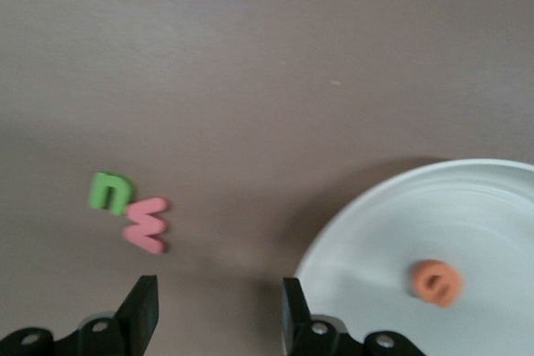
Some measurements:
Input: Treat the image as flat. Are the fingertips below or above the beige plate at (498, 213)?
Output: Below
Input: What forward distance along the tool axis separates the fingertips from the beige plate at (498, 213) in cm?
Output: 3.9 centimetres
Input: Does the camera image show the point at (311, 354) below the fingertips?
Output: Yes
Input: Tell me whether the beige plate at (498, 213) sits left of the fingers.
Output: No
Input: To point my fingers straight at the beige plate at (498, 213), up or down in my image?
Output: Up
